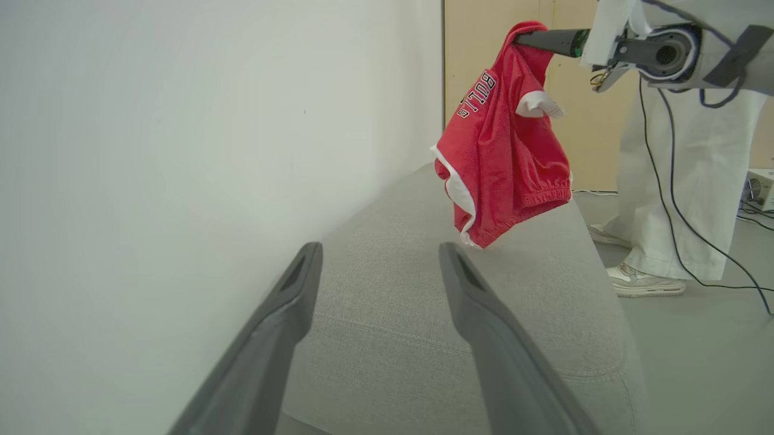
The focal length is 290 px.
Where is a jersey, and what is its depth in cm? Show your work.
Pixel: (502, 163)
Opposite edges: (436, 145), (551, 127)
Span in the image = sqrt((551 - 436)^2 + (145 - 127)^2) = 116 px
Actual span: about 13.5 cm
Depth = focal length * actual span / span in the image = 290 * 13.5 / 116 = 33.8 cm
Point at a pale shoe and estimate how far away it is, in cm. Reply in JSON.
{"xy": [643, 281], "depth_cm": 85.8}
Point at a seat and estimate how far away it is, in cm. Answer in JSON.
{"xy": [544, 284], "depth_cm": 39.1}
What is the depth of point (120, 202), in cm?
38.0
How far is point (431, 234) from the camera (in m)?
0.543
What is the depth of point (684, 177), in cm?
74.3
